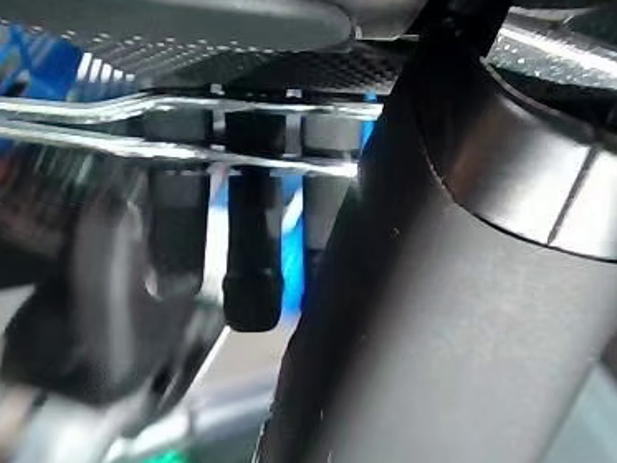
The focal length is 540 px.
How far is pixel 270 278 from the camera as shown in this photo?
19.2 centimetres

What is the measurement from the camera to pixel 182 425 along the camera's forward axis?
0.535 m

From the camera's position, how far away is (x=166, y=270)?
192 mm

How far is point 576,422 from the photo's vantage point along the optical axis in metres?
0.917

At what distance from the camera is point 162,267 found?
19.2 cm

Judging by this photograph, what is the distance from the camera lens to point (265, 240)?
0.193m
